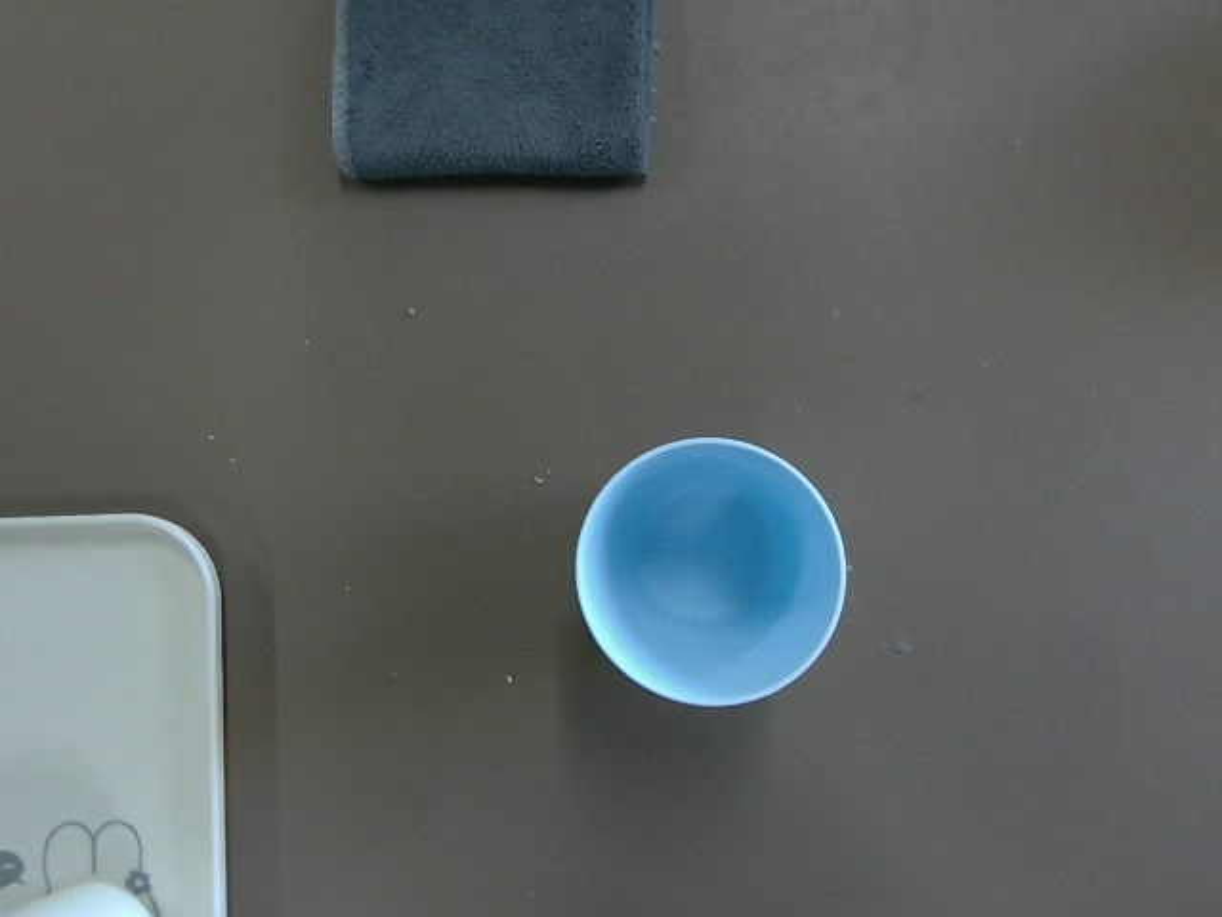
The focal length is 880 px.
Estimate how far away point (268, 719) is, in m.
0.347
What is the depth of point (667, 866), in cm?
33.1
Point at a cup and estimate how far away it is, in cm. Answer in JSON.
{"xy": [711, 549], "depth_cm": 33.4}
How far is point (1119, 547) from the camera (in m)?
0.322
